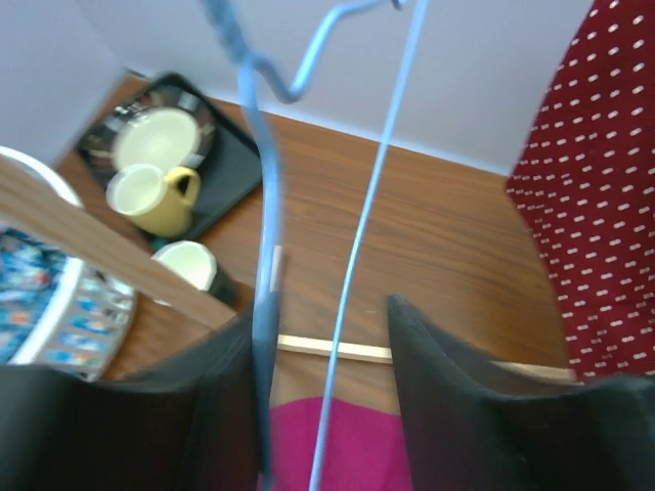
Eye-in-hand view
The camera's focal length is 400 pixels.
1. What is the distance between the camera and pixel column 53, row 73? Tell me briefly.
Around 72 cm.
2. Find the distance between pixel column 227, row 268 and the camera. Tell me briefly.
Somewhere near 61 cm.
3. Which is closer: pixel column 122, row 294, pixel column 427, row 16? Tell me briefly.
Looks like pixel column 427, row 16.
